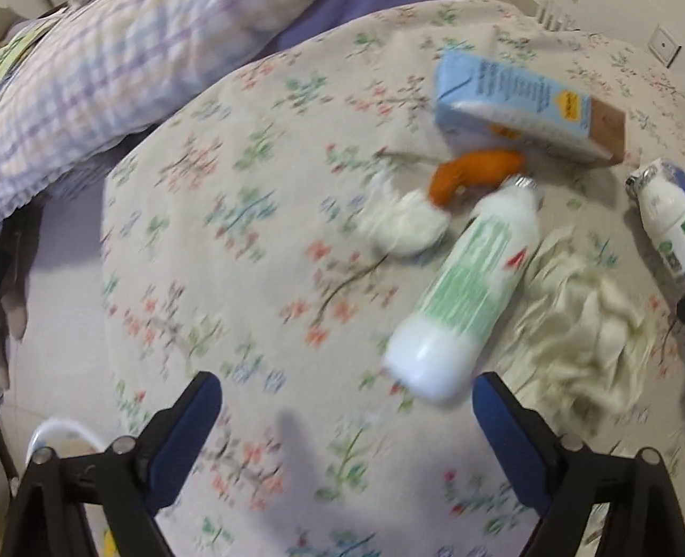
closest between the spot at pixel (404, 68) and the spot at pixel (462, 463) ... the spot at pixel (462, 463)
more distant: the spot at pixel (149, 436) or the spot at pixel (351, 386) ... the spot at pixel (351, 386)
the spot at pixel (258, 159) camera distance ... 19.9 centimeters
the spot at pixel (275, 218) camera depth ... 18.3 centimeters
measured depth of the spot at pixel (514, 517) ... 11.3 centimeters
